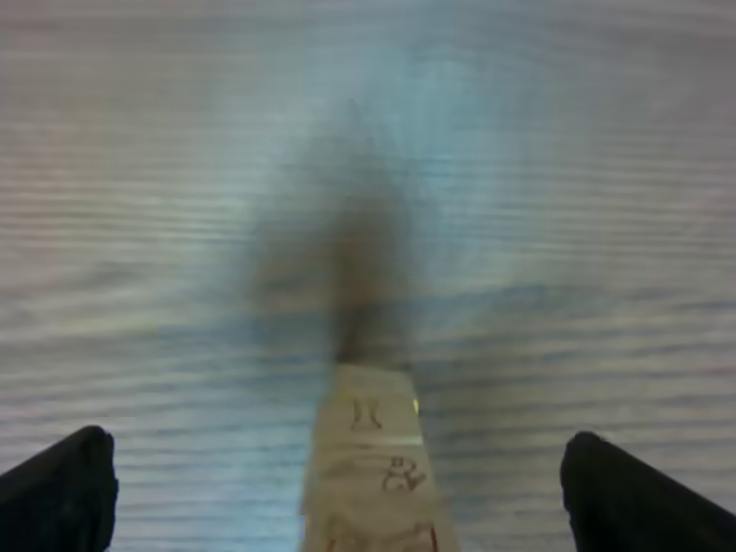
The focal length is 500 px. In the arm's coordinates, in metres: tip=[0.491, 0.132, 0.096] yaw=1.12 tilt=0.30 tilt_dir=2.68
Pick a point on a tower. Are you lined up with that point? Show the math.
Tower: pixel (370, 476)
Where the gripper would land: (350, 333)
Error right in the image ~ 0.005 m
Error up in the image ~ -0.014 m
Image right, in the arm's axes = (cos(yaw), sin(yaw)) = (cos(1.12), sin(1.12)) = (0.436, 0.900)
Image up, in the arm's axes = (-sin(yaw), cos(yaw)) = (-0.900, 0.436)
Move = error right * image right + error up * image up = 0.005 * (0.436, 0.900) + (-0.014) * (-0.900, 0.436) = (0.015, -0.002) m
New position = tip + move = (0.491, 0.132) + (0.015, -0.002) = (0.506, 0.130) m
Length of the move = sqrt(0.015**2 + (-0.002)**2) = 0.015 m
Lined up (within 0.02 m)? 0.015 < 0.02, so yes
